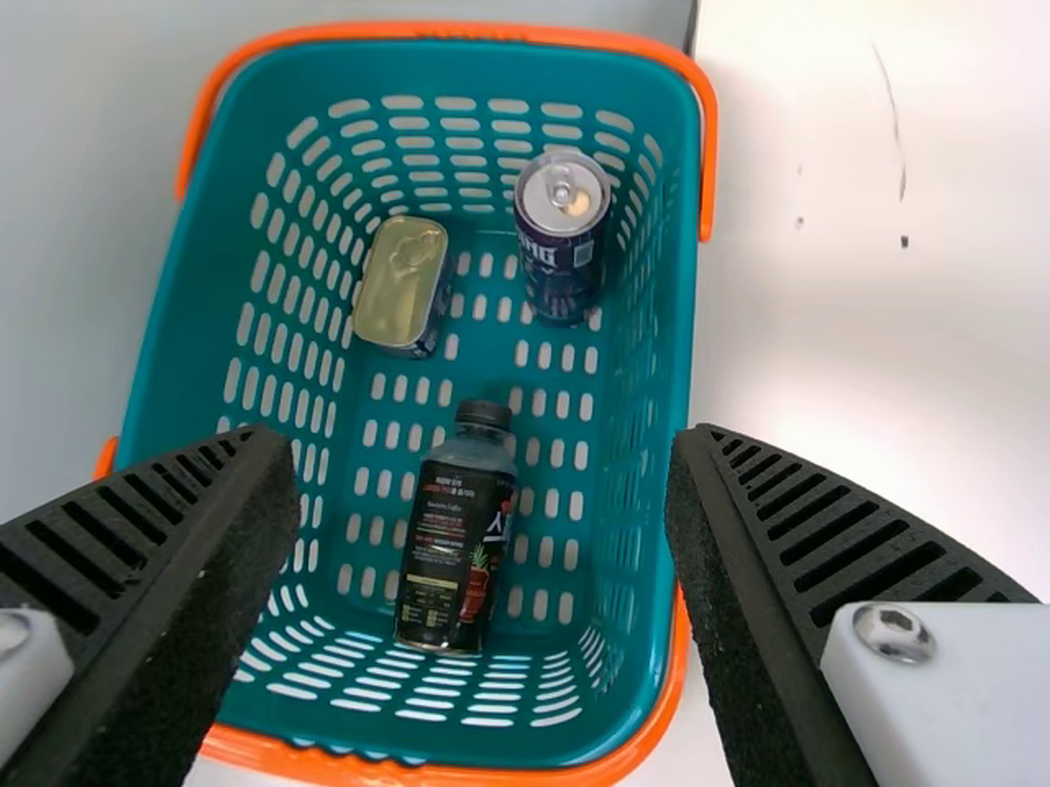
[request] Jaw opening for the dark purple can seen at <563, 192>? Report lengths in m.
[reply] 0.050 m
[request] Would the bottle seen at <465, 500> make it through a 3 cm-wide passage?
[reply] no
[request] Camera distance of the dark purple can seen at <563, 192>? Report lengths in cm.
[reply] 36.7 cm
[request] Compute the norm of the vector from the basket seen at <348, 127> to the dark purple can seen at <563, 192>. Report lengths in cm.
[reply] 16.2 cm
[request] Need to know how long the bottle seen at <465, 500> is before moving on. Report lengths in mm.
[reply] 162 mm
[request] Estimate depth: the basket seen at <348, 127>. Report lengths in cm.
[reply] 42.3 cm
